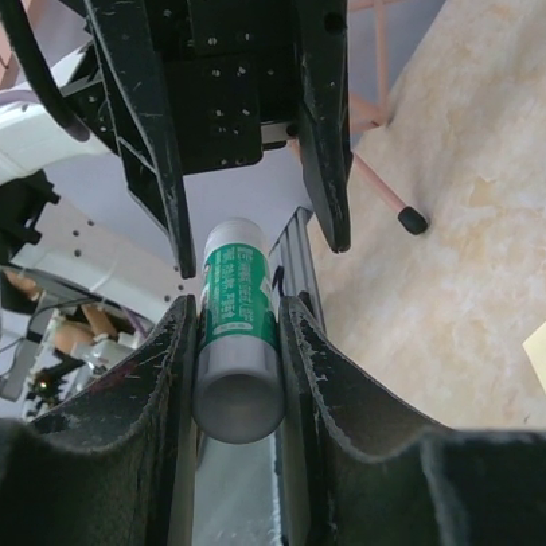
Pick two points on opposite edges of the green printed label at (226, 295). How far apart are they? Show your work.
Physical span ≈ 1.7 cm
Opposite edges: (202, 295), (269, 295)
Span in the image = 269 - 202 = 67 px
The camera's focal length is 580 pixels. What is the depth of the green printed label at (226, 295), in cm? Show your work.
Distance = focal length × physical span / span in the image = 580 × 1.7 / 67 = 14.7 cm
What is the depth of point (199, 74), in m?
0.231
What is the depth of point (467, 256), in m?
0.478
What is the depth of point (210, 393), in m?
0.086
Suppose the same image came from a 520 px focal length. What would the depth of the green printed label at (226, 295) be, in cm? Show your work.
Distance = focal length × physical span / span in the image = 520 × 1.7 / 67 = 13.2 cm
